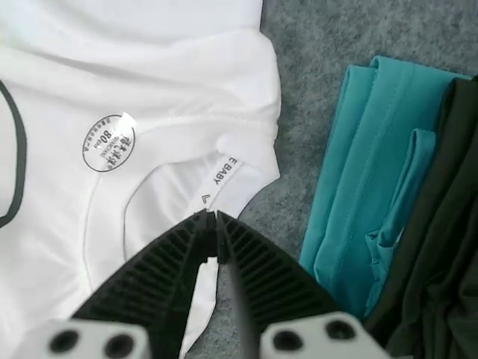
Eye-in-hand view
### How wide is the round sticker at pixel column 108, row 141, for grasping purposes? Round it. Tell me briefly.
About 2 cm across.

### Depth of the round sticker at pixel column 108, row 141 from the viewer? Round it. Answer in a sentence.
It's about 17 cm away.

### Along its longest axis, how long is the round sticker at pixel column 108, row 141? Round it. Tell me briefly.
Maybe 3 cm.

